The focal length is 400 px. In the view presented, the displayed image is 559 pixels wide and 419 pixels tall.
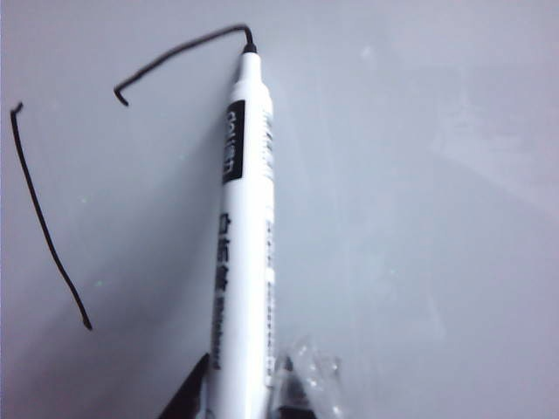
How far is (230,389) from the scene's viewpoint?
8.0 centimetres

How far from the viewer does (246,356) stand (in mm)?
84

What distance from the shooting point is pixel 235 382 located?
8.1cm
